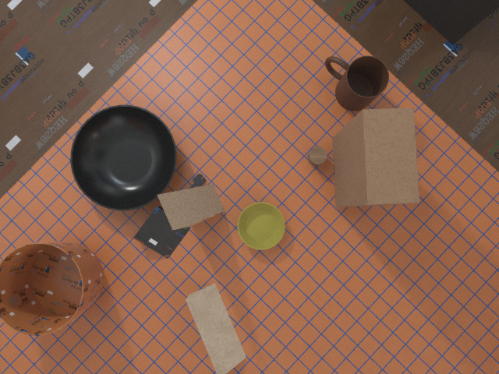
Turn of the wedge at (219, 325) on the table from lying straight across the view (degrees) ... 67
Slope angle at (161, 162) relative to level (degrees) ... 35
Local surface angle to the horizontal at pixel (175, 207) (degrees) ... 70
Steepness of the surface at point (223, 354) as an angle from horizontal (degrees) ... 45
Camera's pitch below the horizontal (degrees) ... 86
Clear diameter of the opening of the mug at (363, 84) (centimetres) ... 6.7
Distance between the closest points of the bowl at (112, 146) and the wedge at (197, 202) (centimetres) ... 2.2
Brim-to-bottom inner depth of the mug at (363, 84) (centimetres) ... 8.8
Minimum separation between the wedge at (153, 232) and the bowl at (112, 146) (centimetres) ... 1.3
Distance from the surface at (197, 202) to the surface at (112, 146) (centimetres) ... 21.2
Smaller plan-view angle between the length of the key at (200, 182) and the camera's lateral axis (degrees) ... 42
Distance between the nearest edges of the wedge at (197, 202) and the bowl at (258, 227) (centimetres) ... 3.4
